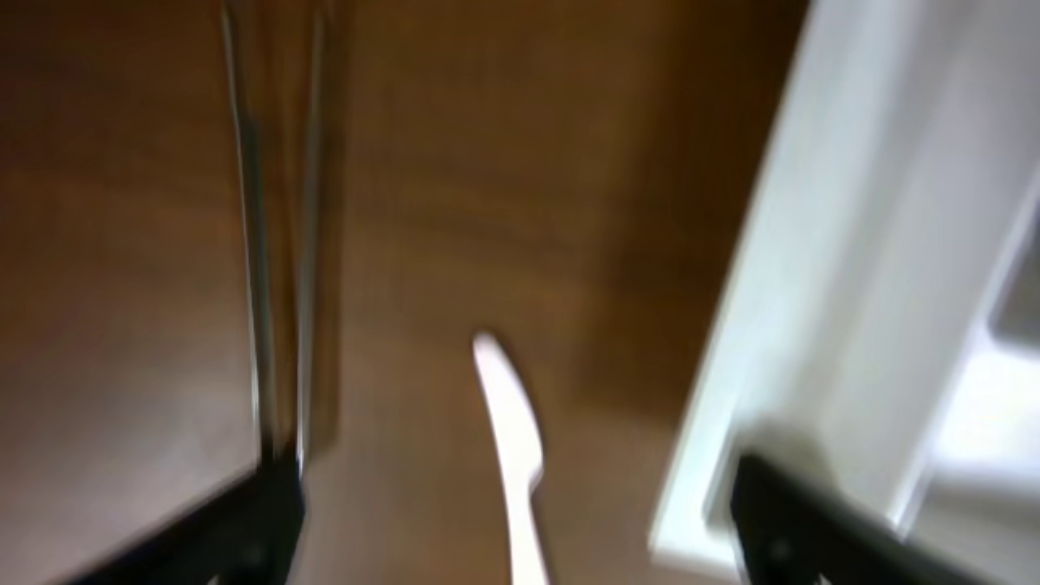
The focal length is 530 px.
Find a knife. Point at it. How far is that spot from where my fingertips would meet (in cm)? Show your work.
Where the fingertips would meet: at (517, 480), depth ≈ 9.5 cm
Knife: at (514, 428), depth ≈ 26.5 cm
Forward = object depth - fingertip depth = 26.5 - 9.5 = 17.0 cm
Right of the fingertips ≈ -0.3 cm
Down from the fingertips ≈ 3.4 cm
Straight-line distance = √(forward² + right² + down²) = √(17.0² + (-0.3)² + 3.4²) = 17.3 cm
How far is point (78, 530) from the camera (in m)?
0.294
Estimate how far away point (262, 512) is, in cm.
7.7
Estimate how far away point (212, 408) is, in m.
0.273
